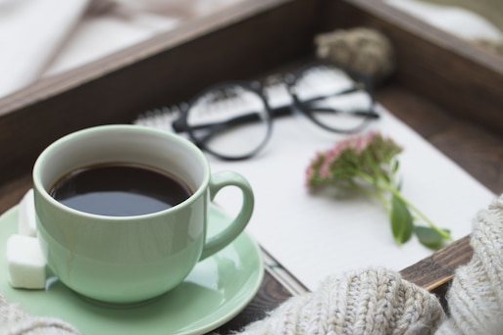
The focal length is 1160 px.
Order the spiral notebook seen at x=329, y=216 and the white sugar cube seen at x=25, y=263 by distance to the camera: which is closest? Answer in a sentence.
Of the spiral notebook seen at x=329, y=216 and the white sugar cube seen at x=25, y=263, the one in front from the camera's view is the white sugar cube.

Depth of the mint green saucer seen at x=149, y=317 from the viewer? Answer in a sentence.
The z-distance from the camera to the mint green saucer seen at x=149, y=317 is 0.569m.

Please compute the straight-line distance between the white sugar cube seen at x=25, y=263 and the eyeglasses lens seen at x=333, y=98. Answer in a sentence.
The straight-line distance between the white sugar cube seen at x=25, y=263 and the eyeglasses lens seen at x=333, y=98 is 0.294m.

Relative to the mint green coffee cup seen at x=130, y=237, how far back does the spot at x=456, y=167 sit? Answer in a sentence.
The camera's distance to the spot at x=456, y=167 is greater than its distance to the mint green coffee cup seen at x=130, y=237 by 0.182m.

